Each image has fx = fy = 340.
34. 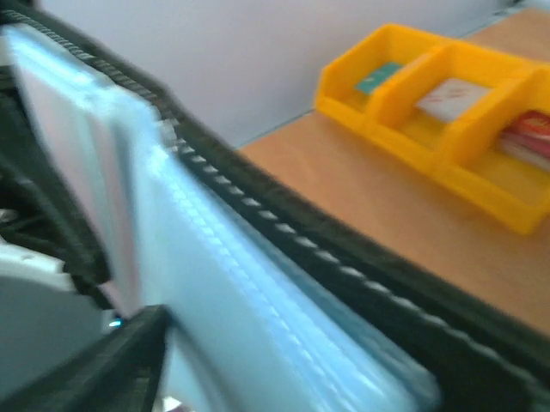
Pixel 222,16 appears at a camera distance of 52.4 centimetres.
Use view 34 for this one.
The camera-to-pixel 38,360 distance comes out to 49.0 centimetres.
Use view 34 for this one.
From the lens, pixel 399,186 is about 45.3 centimetres away.
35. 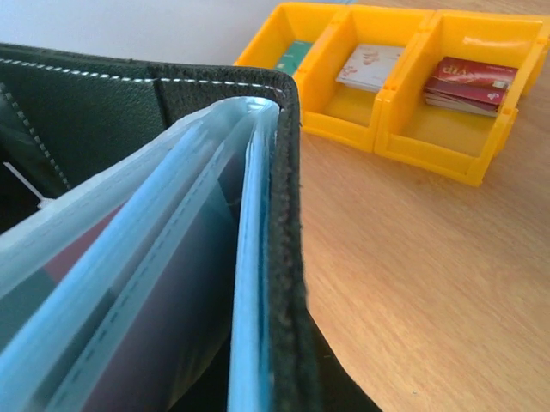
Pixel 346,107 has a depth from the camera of 47.9 centimetres.
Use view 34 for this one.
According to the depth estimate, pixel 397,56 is 56.2 centimetres from the camera.
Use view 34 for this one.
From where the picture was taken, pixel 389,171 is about 47.4 centimetres away.
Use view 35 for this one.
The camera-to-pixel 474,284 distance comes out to 33.1 centimetres.
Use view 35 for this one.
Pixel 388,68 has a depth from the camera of 44.7 centimetres.
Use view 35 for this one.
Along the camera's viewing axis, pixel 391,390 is 32.0 centimetres out.
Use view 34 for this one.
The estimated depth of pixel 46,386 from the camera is 5.5 centimetres.
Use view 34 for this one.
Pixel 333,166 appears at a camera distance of 51.5 centimetres.
